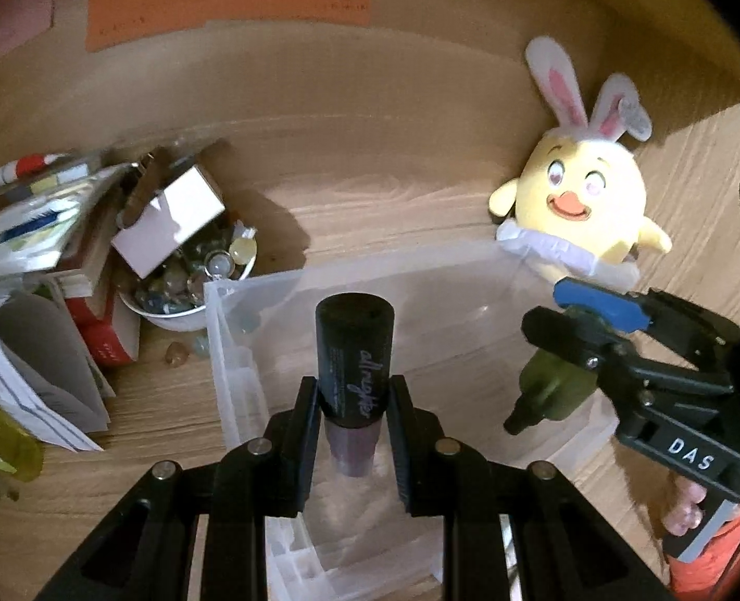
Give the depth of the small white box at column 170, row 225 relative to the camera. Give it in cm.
approximately 16.2 centimetres
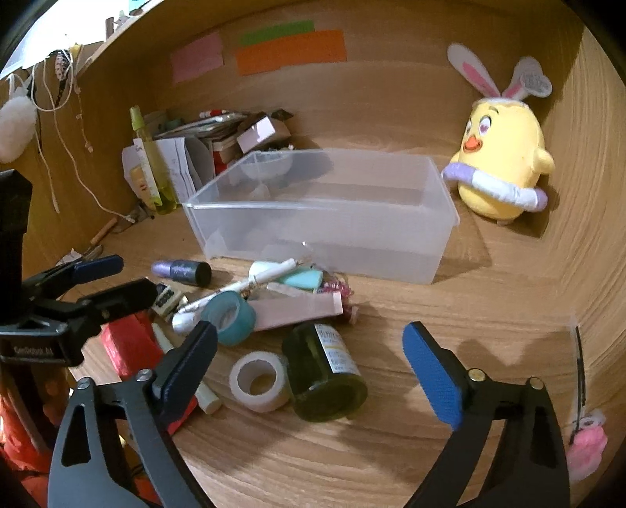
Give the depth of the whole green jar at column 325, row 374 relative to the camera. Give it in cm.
approximately 11.2 centimetres
